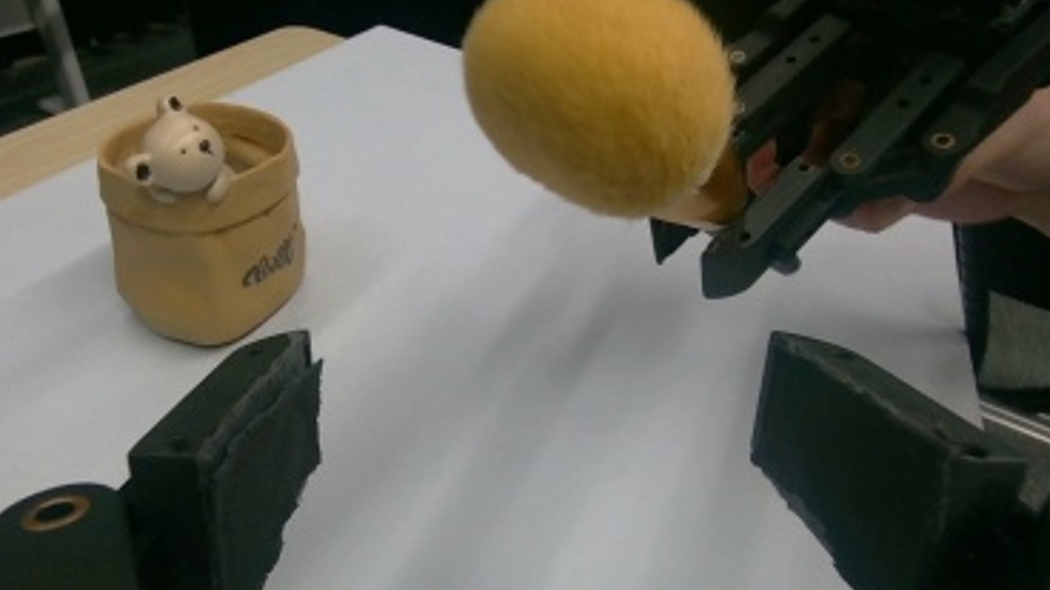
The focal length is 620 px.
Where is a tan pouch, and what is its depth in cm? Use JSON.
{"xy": [206, 255], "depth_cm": 24.3}
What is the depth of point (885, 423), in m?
0.073
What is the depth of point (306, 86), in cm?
46.7
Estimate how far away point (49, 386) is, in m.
0.251
